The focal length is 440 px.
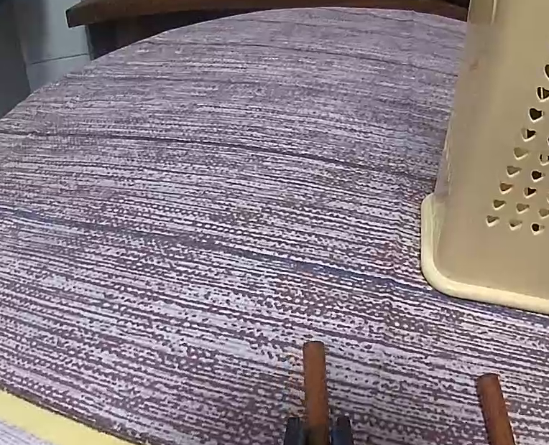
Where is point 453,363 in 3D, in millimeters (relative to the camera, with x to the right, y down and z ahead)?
(61, 47, 136)

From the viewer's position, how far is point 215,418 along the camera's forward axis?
12.4 centimetres

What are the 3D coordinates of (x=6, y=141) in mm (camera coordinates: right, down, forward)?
(-190, -68, 272)

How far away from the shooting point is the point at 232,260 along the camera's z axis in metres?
0.174

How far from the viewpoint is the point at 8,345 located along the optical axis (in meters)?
0.146

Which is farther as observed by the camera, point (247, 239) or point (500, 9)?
point (247, 239)

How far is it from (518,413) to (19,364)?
18.0 cm

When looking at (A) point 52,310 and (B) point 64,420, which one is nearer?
(B) point 64,420

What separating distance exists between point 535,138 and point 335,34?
327mm

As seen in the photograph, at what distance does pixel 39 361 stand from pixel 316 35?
359mm

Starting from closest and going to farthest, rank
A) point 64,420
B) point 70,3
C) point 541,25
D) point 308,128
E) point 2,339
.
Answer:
point 541,25 < point 64,420 < point 2,339 < point 308,128 < point 70,3

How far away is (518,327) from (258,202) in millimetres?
123

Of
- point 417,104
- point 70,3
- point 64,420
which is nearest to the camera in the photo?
point 64,420

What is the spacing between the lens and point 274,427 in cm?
12.2

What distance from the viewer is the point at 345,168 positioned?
221 mm

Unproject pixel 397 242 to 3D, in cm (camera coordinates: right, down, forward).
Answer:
(5.1, 0.8, 18.1)

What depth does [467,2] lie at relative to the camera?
1.919 feet

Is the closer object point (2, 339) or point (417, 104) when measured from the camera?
point (2, 339)

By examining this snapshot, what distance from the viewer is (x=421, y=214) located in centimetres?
19.1

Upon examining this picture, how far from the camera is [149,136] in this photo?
253 mm

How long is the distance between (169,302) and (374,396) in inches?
3.21

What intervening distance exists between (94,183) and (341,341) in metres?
0.154

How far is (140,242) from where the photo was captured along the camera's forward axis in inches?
7.25
